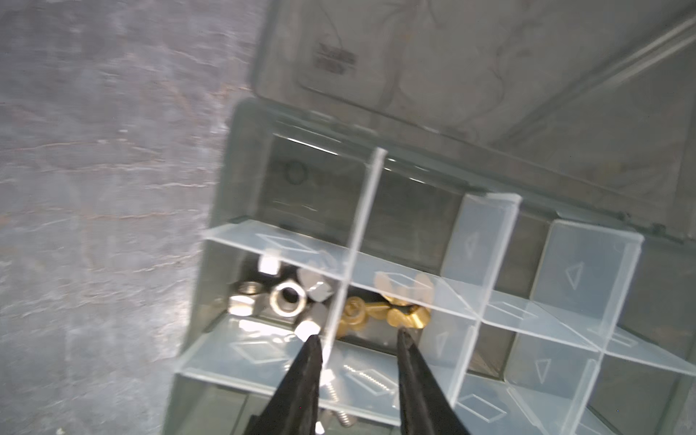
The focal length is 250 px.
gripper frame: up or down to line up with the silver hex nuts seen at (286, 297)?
down

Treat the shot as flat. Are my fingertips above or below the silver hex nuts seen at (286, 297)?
below

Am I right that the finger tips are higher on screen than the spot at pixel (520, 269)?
no

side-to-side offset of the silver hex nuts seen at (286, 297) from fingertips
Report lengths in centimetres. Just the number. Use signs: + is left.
5.2

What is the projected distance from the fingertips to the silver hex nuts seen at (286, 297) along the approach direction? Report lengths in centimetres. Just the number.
6.9

